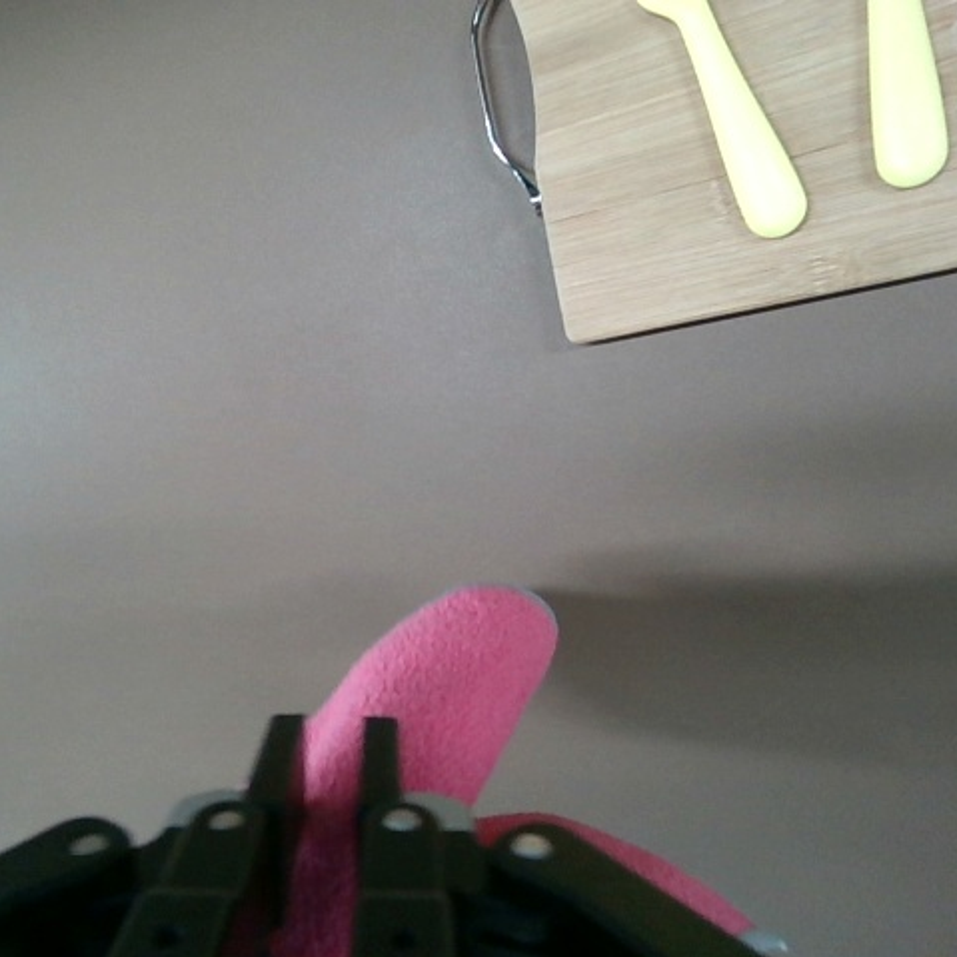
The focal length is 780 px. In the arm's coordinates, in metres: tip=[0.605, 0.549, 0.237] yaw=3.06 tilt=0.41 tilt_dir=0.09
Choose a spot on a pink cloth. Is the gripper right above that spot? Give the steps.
Pink cloth: at (458, 670)
Going straight down, the gripper lands at: (335, 764)
Error right in the picture ≈ 0.018 m
Error up in the picture ≈ 0.013 m
Picture right, in the arm's axes = (cos(yaw), sin(yaw)) = (cos(3.06), sin(3.06)) = (-0.997, 0.082)
Picture up, in the arm's axes = (-sin(yaw), cos(yaw)) = (-0.082, -0.997)
Move = error right · picture right + error up · picture up = 0.018 · (-0.997, 0.082) + 0.013 · (-0.082, -0.997) = (-0.019, -0.011) m
Goal = tip + move = (0.605, 0.549) + (-0.019, -0.011) = (0.586, 0.538) m
Length of the move = √((-0.019)² + (-0.011)²) = 0.022 m
Lined up (within 0.02 m)? 0.022 ≥ 0.02, so no
